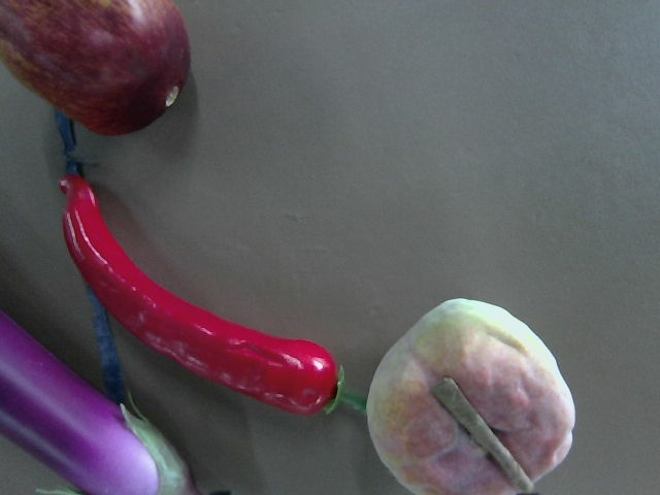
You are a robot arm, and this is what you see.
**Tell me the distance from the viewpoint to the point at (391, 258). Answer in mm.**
235

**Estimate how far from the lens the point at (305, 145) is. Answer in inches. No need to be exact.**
9

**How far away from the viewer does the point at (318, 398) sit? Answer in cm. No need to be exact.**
21

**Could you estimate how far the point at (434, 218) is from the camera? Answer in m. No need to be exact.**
0.23

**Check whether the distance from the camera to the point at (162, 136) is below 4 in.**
Nope

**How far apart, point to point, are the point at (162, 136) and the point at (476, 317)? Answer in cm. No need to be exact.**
18

